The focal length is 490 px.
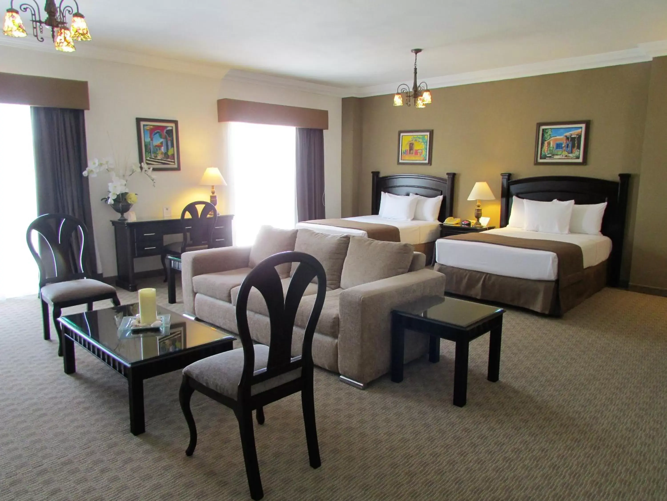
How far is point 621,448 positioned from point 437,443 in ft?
2.87

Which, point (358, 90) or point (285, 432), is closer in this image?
point (285, 432)

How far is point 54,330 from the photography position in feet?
13.0

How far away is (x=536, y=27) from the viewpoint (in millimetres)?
4348

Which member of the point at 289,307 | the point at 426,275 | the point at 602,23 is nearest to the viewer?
the point at 289,307

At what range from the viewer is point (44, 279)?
3.80 m

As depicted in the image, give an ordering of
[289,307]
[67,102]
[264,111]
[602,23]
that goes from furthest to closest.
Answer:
1. [264,111]
2. [67,102]
3. [602,23]
4. [289,307]

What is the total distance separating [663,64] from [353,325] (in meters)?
4.42

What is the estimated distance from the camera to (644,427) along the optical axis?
2.54 meters

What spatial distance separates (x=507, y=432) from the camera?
8.18 feet

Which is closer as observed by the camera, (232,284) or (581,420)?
(581,420)

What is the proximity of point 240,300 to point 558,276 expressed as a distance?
3.36 metres

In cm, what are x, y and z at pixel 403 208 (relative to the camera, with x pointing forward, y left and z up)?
(695, -100, 60)

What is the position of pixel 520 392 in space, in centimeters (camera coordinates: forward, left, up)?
(294, -113, -86)

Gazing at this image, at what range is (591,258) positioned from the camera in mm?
4934

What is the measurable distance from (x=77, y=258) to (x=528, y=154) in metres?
5.44

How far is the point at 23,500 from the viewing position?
77.3 inches

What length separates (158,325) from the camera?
290cm

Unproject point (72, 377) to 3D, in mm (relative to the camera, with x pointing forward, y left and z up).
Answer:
(3117, 1672, -811)

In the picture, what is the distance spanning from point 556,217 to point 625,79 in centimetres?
165

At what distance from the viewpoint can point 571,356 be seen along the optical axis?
11.5 feet

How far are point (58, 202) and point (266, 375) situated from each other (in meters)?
4.12

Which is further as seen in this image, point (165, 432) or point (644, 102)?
point (644, 102)
